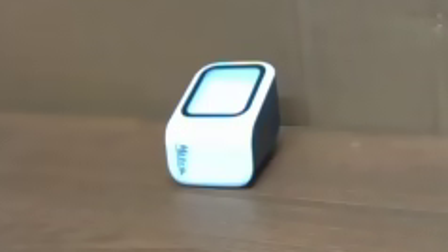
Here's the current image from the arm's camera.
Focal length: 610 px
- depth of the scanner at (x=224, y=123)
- approx. 56.4 centimeters
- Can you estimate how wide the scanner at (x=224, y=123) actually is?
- approx. 11.3 centimeters
